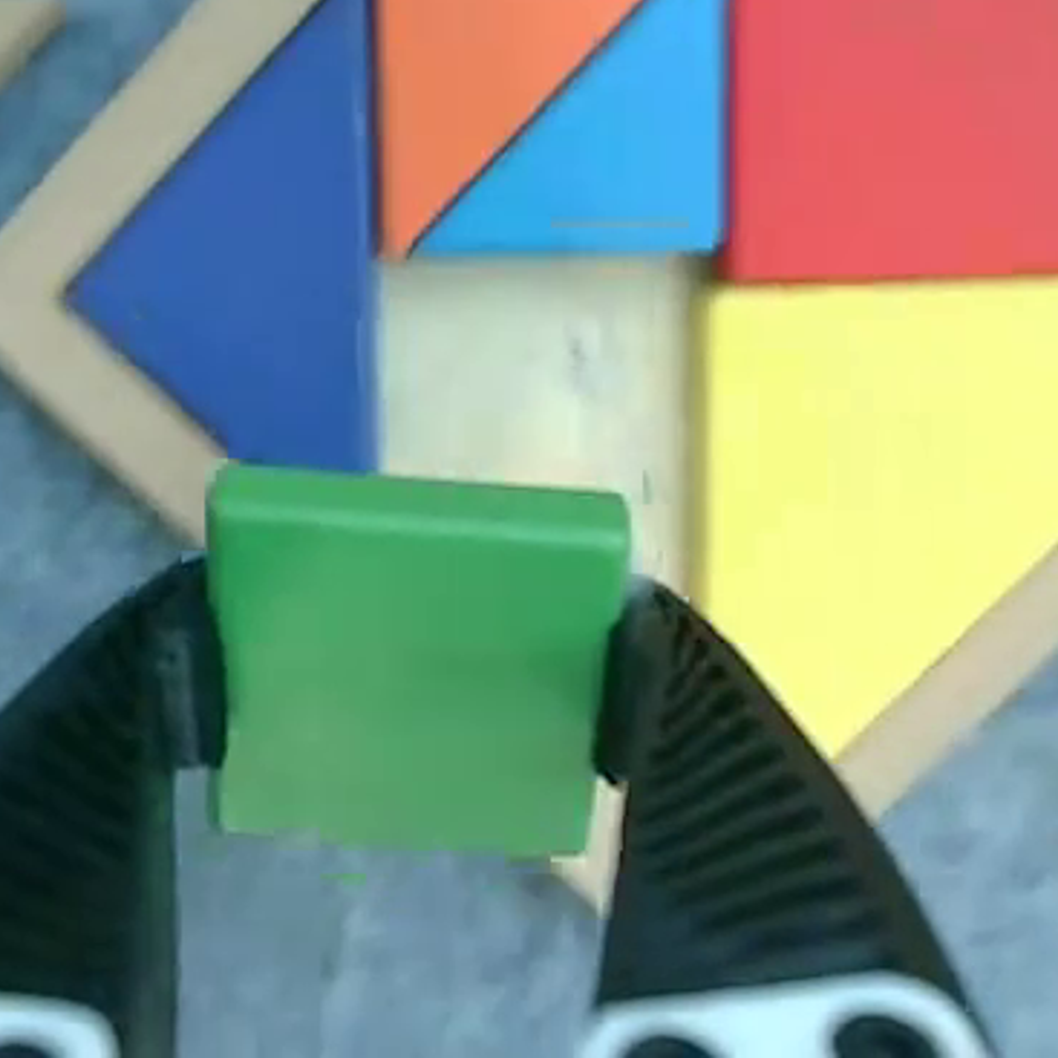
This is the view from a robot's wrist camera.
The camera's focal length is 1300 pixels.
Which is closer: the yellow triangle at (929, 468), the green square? the green square
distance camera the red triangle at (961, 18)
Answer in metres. about 0.138 metres
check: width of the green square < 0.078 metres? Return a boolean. true
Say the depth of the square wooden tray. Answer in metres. about 0.147 metres
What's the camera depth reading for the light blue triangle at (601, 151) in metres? about 0.140 metres
